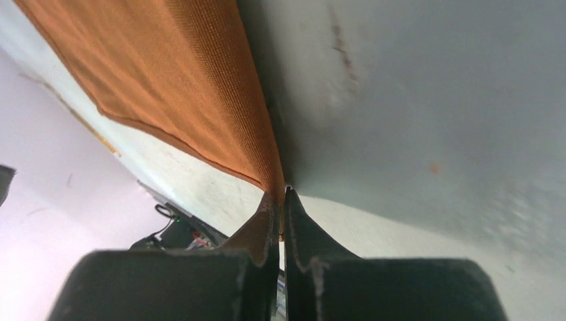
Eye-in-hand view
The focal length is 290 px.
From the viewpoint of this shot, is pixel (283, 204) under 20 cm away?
yes
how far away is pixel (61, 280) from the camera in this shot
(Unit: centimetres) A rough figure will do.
~76 cm
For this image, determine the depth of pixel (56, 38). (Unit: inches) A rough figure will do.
~9 in
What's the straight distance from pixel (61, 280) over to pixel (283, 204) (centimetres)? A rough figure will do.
~92 cm
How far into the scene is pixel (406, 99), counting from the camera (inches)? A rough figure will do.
~3 in
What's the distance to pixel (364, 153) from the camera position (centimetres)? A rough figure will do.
~9 cm
